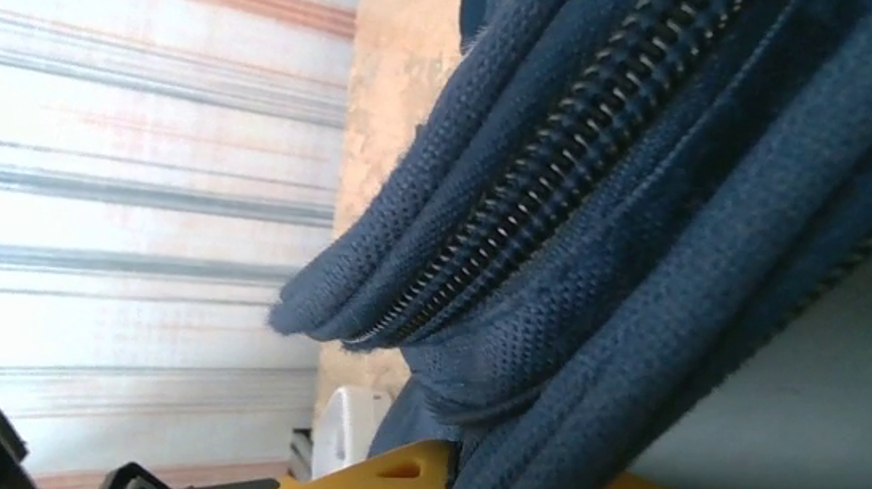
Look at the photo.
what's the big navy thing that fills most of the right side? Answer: it looks like a fabric bag or case with a zipper.
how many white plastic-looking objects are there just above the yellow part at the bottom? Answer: there's one.
How far apart are the jaw tips and the closed zipper at pixel (601, 163)? Answer: 5.3 cm
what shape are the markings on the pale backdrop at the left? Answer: they're long, straight stripes.
